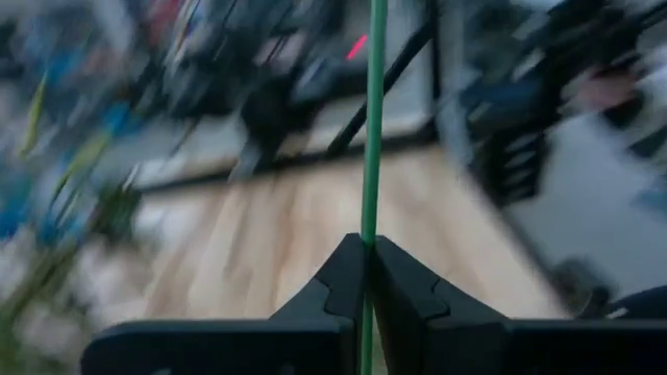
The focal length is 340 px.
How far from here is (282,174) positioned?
0.723 meters

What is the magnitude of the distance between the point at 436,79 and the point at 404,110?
0.080 m

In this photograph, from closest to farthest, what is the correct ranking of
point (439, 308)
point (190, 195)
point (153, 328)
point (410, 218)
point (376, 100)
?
point (153, 328)
point (439, 308)
point (376, 100)
point (410, 218)
point (190, 195)

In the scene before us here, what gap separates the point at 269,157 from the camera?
72.3cm

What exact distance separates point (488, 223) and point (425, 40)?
1.088ft

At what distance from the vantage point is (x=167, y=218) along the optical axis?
25.76 inches

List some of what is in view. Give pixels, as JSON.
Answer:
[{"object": "green stem", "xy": [370, 213]}]

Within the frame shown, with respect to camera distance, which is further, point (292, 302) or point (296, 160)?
point (296, 160)

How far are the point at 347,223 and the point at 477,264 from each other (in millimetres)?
210

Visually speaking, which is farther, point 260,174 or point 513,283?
point 260,174

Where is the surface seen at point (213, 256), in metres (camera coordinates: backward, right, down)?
(-0.539, -0.198, 0.107)

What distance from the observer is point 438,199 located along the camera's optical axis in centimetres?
55.1

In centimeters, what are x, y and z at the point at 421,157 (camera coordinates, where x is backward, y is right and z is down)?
(-66.8, 16.8, -6.4)

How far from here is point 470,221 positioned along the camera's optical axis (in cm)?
49.6

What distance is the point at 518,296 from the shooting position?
0.379m

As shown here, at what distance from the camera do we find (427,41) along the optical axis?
0.586m

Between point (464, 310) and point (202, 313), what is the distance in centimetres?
46.3

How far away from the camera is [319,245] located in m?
0.521
